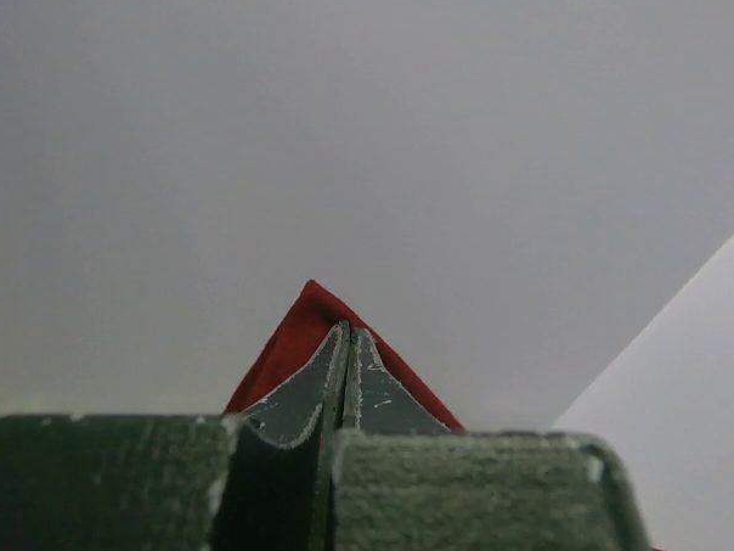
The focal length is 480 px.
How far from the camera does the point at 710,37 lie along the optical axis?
577mm

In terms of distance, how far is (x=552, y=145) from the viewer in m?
0.624

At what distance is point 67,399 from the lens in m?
0.648

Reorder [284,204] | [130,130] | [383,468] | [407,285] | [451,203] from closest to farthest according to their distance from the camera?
[383,468] → [130,130] → [284,204] → [451,203] → [407,285]

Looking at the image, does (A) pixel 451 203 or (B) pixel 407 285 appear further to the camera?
(B) pixel 407 285

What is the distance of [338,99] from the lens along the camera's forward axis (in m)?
0.530

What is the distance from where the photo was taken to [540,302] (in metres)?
0.798

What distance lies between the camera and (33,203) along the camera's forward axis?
19.93 inches

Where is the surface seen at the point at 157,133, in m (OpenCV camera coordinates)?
(-0.222, -0.150, 0.503)

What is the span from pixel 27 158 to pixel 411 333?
0.543 metres

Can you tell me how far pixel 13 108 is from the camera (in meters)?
0.457

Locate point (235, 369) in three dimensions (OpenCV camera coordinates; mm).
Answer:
(-194, 138, 700)

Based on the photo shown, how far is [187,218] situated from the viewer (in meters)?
0.561

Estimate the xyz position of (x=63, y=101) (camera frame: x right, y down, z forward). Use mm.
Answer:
(-297, -170, 466)

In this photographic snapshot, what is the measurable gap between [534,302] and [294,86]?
0.519 meters

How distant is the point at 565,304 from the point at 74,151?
74.9cm

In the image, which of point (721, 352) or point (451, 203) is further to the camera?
point (721, 352)

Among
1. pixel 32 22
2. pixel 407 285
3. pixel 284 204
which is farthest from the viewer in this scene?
pixel 407 285

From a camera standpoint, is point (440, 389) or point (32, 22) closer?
point (32, 22)

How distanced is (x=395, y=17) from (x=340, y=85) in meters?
0.088

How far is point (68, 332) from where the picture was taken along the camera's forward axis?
0.597 meters

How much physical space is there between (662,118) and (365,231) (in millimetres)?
430

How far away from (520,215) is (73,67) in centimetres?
56.4
